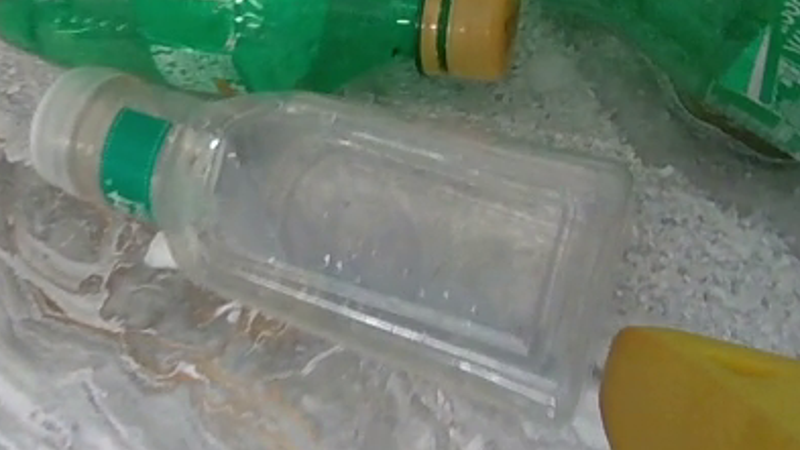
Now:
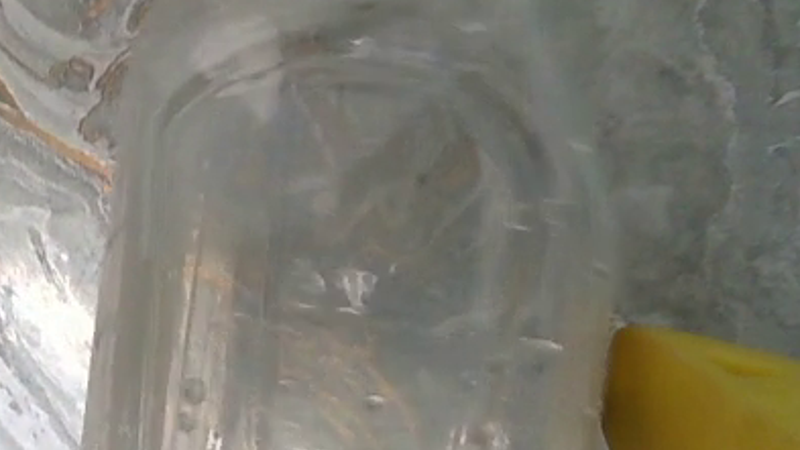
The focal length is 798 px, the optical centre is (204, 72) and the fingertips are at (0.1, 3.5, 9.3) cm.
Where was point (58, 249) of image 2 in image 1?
[99, 391]
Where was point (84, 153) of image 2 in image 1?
[104, 328]
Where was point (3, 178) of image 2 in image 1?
[62, 357]
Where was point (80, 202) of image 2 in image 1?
[108, 358]
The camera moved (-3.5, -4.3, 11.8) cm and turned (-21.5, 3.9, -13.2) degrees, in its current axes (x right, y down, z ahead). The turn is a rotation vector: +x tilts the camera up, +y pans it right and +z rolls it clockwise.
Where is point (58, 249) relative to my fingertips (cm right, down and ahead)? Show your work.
Match in image 1: (99, 391)
Lens distortion: small
With the camera's turn undone = (99, 391) rotated by (21.5, -3.9, 13.2) degrees = (19, 44)
Parallax in y = 44 - 249 = -205 px
Pixels from centre = 44 - 72 = -28 px
Depth = (focal length * move down - pixels from centre * move ahead) / parallax = (798 * (-4.3) - (-28) * 11.8) / (-205) = (-3431.4 - (-330.4)) / (-205) = -3101 / (-205) = 15.1 cm
Right of the camera = (x - centre x) * depth / focal length = (58 - 204) * 15.1 / 798 = -2.8 cm
Down from the camera = (y - centre y) * depth / focal length = (249 - 72) * 15.1 / 798 = 3.3 cm
From the fingertips = (right, down, depth) - fingertips = (-2.8, 3.3, 15.1) - (0.1, 3.5, 9.3) = (-2.9, -0.2, 5.8) cm
Would the fingertips close on that exact spot? no
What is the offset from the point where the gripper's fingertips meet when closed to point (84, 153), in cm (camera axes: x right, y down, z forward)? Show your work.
Match in image 1: (104, 328)
Lens distortion: small
With the camera's turn undone = (104, 328) rotated by (21.5, -3.9, 13.2) degrees = (33, -11)
Parallax in y = -11 - 153 = -164 px
Pixels from centre = -11 - 72 = -83 px
Depth = (focal length * move down - pixels from centre * move ahead) / parallax = (798 * (-4.3) - (-83) * 11.8) / (-164) = (-3431.4 - (-979.4)) / (-164) = -2452 / (-164) = 15.0 cm
Right of the camera = (x - centre x) * depth / focal length = (84 - 204) * 15.0 / 798 = -2.3 cm
Down from the camera = (y - centre y) * depth / focal length = (153 - 72) * 15.0 / 798 = 1.5 cm
From the fingertips = (right, down, depth) - fingertips = (-2.3, 1.5, 15.0) - (0.1, 3.5, 9.3) = (-2.4, -2.0, 5.7) cm
Would the fingertips close on that exact spot? no
